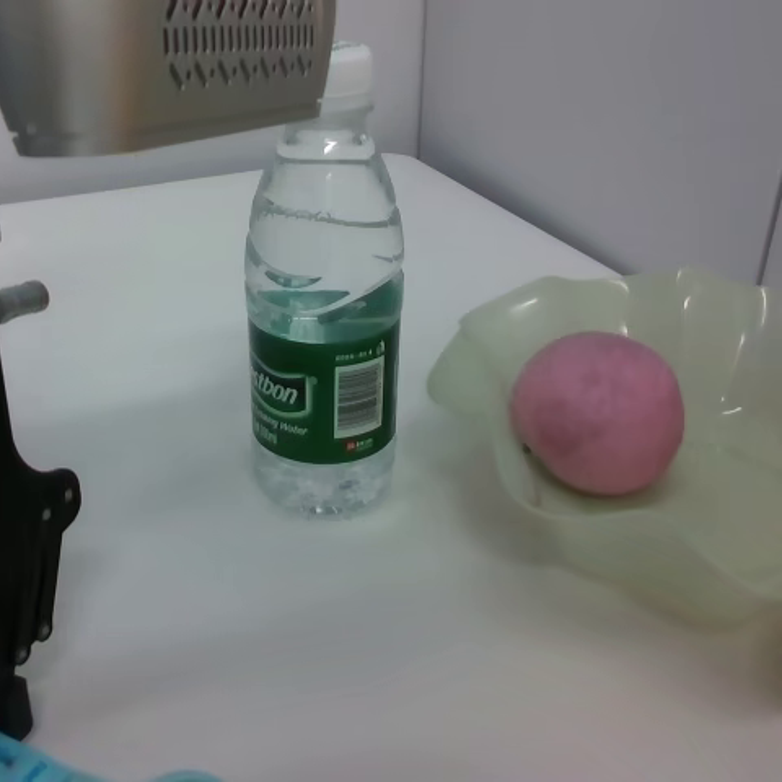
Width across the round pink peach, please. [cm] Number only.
6.6
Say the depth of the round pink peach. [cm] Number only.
37.7
